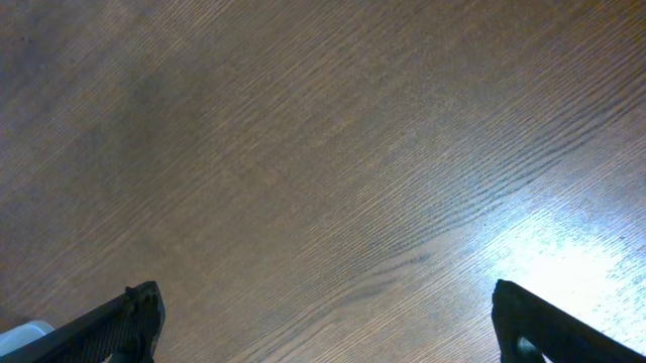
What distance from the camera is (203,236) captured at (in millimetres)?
295

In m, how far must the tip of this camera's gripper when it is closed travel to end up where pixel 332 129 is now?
0.20

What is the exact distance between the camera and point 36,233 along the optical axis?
30.6 centimetres

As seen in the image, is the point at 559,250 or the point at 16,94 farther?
the point at 16,94

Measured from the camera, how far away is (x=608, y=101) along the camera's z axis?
26.1 centimetres

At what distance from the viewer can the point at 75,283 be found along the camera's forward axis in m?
0.31

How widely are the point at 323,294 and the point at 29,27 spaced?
1.160ft

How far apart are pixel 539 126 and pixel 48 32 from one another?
1.412 ft

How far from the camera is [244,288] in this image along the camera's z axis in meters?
0.30

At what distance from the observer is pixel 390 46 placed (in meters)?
0.27

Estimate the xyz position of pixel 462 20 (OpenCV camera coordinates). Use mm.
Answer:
(116, -129, 263)

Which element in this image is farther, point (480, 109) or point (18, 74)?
point (18, 74)

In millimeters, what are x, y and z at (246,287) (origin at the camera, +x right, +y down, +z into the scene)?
(-66, 98, 297)

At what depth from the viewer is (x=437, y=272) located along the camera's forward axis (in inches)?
11.16

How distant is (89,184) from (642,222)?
0.48 meters

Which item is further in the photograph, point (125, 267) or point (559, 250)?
point (125, 267)

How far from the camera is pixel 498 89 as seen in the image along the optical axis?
266mm

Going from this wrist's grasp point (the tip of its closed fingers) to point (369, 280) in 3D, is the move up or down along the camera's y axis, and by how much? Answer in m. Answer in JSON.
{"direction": "down", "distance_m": 0.054}

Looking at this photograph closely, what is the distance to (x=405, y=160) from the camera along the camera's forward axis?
0.28m

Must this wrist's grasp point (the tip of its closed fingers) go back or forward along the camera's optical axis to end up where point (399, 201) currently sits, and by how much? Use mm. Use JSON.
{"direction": "forward", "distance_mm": 185}

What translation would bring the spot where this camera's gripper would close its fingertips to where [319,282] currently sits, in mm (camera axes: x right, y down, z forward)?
(0, 57, 197)

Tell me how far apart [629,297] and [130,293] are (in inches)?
14.57

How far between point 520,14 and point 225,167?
0.27m

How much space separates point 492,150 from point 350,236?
0.454 feet

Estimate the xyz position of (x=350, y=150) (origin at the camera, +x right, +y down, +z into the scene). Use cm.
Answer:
(2.6, -2.5, 27.9)
